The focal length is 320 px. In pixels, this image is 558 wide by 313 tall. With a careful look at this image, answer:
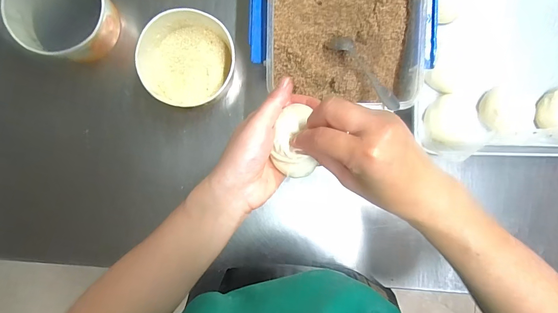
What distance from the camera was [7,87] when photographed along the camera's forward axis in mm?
492

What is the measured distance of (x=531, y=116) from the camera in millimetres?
493

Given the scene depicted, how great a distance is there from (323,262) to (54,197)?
434 millimetres

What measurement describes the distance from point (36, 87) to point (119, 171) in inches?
7.07

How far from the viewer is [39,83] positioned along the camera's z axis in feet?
1.608

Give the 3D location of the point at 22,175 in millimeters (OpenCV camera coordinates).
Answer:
(-402, 30, 499)

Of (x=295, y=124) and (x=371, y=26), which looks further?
(x=371, y=26)

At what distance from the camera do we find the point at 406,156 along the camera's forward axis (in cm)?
23.5

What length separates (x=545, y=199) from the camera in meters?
0.505

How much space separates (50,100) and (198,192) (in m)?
0.371

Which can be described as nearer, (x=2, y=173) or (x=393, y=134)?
(x=393, y=134)

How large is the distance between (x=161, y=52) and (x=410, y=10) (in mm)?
354

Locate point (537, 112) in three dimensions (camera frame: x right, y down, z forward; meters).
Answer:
(0.401, -0.069, 0.493)

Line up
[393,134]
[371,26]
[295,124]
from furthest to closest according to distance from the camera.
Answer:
[371,26] > [295,124] > [393,134]

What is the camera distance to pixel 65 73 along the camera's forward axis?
0.482 meters

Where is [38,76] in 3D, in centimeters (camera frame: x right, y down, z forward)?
(-36.9, -12.3, 48.8)

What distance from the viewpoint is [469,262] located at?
263 mm

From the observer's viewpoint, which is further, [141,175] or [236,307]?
[141,175]

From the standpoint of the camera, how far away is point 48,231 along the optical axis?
1.606 feet

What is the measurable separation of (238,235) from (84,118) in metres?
0.301

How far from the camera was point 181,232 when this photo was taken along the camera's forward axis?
0.933ft

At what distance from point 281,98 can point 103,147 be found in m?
0.352

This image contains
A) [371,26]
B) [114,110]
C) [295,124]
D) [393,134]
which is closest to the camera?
[393,134]
